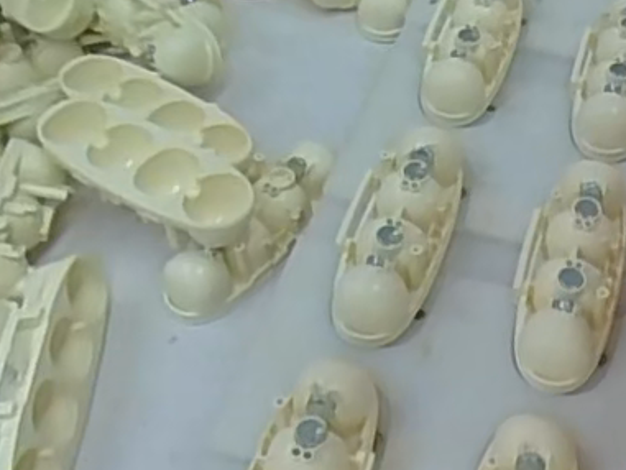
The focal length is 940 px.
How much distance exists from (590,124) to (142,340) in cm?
13.3

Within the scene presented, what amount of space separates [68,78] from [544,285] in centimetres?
15.5

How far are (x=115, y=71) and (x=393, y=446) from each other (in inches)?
5.80

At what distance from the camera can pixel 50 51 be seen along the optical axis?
30.7 cm

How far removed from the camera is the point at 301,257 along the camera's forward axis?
0.823 feet

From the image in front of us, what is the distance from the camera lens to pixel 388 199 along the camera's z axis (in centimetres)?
24.1

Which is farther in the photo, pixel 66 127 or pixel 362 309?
pixel 66 127

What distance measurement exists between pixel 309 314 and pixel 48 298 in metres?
0.06

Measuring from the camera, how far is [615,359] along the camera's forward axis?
22.0 centimetres

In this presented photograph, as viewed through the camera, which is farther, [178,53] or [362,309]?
[178,53]

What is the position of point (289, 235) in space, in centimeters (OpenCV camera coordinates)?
(-0.5, 0.0, 26.9)

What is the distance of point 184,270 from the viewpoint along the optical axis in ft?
0.84

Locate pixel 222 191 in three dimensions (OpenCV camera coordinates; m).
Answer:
(-0.022, -0.012, 0.253)

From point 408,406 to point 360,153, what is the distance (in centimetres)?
8.0

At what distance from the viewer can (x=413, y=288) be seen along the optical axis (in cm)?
23.4

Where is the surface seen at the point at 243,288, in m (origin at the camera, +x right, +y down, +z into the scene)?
(-0.017, 0.014, 0.262)

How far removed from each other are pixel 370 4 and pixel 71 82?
9.6 centimetres

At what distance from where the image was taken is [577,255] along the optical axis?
8.92 inches

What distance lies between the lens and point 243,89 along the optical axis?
0.31 m

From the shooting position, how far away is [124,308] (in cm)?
26.9
